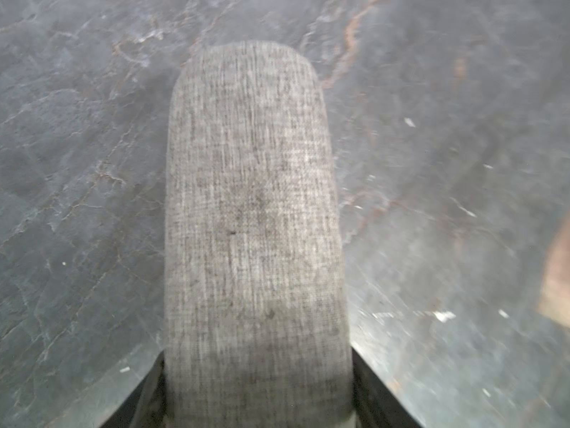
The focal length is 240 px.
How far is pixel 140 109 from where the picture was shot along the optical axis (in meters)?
0.165

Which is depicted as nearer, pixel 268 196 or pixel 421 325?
pixel 268 196

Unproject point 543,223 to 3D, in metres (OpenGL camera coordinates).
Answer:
(0.230, -0.008, -0.237)

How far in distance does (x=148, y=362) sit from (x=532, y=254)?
1.031 ft

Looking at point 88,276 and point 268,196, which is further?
point 88,276

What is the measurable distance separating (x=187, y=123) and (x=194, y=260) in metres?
0.045

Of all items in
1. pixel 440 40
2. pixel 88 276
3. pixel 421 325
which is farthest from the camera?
pixel 440 40

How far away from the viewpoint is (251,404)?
0.066m

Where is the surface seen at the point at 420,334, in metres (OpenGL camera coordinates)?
(0.100, -0.084, -0.188)

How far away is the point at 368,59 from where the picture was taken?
0.223 m

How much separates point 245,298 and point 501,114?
0.993 feet

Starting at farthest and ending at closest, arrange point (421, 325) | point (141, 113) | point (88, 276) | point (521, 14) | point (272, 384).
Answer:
point (521, 14) → point (421, 325) → point (141, 113) → point (88, 276) → point (272, 384)

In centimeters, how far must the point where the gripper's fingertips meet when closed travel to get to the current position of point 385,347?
12.3

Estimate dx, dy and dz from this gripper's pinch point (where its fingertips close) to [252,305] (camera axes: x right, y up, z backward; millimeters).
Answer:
(-1, 26, 24)

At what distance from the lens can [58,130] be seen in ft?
0.488

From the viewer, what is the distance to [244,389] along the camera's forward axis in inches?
2.60

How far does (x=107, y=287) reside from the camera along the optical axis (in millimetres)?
141

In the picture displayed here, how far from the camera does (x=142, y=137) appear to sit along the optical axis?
16.2 cm

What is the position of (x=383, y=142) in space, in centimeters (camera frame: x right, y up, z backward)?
(8.1, 5.6, -21.1)

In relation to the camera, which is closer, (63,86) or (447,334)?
(63,86)

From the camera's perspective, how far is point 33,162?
0.142 meters

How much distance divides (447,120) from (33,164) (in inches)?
12.88

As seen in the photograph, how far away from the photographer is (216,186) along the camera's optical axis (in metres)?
0.075

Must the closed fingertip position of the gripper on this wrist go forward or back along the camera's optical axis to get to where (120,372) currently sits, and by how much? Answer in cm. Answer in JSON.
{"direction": "forward", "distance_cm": 4.0}

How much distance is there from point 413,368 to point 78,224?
0.819 feet

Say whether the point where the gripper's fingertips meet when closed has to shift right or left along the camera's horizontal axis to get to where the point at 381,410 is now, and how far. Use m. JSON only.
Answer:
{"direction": "right", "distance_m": 0.036}

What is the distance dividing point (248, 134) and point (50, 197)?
0.502ft
